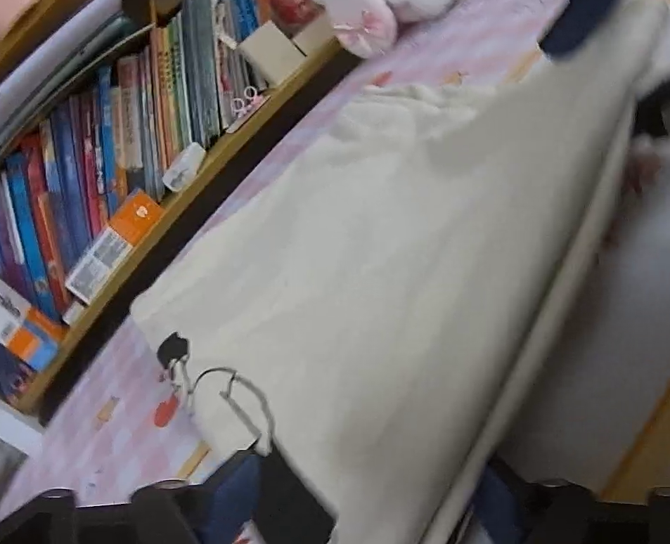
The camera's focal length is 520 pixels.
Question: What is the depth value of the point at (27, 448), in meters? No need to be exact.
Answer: The depth is 0.57 m.

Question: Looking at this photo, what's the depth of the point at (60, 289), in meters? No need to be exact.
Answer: About 0.62 m from the camera.

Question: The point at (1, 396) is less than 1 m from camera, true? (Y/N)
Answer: Y

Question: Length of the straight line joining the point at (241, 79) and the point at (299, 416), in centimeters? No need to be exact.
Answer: roughly 55 cm

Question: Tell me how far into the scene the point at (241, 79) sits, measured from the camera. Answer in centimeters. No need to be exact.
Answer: Roughly 65 cm.

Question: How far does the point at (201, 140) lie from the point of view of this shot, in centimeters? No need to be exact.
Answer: Depth: 65 cm.

